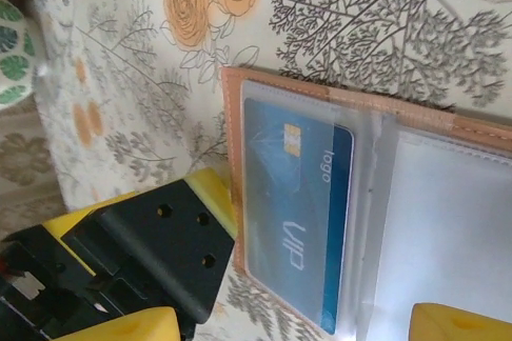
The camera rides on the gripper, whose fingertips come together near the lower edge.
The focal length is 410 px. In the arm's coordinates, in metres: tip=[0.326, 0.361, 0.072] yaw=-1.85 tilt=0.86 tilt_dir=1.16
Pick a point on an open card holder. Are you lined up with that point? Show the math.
Open card holder: pixel (497, 234)
Where the gripper would land if lowered straight down: (420, 247)
Gap right in the image: about 0.021 m
Gap up in the image: about 0.011 m
Image right, in the arm's axes = (cos(yaw), sin(yaw)) = (cos(-1.85), sin(-1.85)) = (-0.276, -0.961)
Image up, in the arm's axes = (-sin(yaw), cos(yaw)) = (0.961, -0.276)
Move = gap right * image right + gap up * image up = 0.021 * (-0.276, -0.961) + 0.011 * (0.961, -0.276) = (0.005, -0.023) m
Goal = tip + move = (0.326, 0.361) + (0.005, -0.023) = (0.331, 0.338) m
Length of the move = sqrt(0.005^2 + (-0.023)^2) = 0.024 m
Lined up (within 0.02 m)? 0.024 >= 0.02, so no
